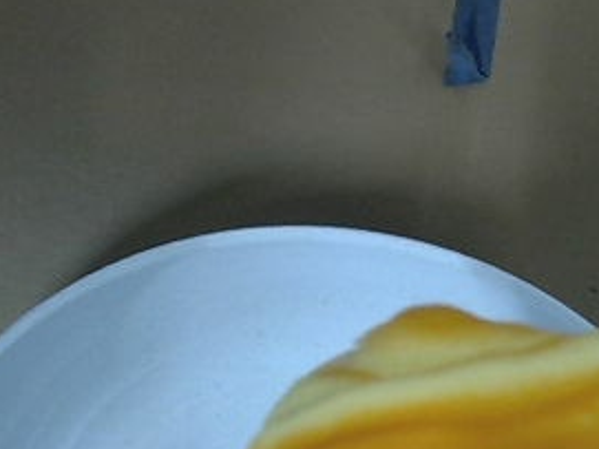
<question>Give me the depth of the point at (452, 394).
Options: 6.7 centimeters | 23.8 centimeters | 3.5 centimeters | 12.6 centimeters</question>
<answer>12.6 centimeters</answer>
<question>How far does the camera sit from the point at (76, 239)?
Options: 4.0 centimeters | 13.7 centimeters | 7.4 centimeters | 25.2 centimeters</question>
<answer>25.2 centimeters</answer>
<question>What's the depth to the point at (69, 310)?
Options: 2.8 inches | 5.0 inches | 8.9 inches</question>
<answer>8.9 inches</answer>
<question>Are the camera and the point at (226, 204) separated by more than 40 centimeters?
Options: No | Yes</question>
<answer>No</answer>
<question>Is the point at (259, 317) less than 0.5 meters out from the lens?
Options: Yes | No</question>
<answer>Yes</answer>
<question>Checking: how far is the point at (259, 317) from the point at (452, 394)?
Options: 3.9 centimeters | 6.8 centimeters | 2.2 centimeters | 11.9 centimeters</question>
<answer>11.9 centimeters</answer>
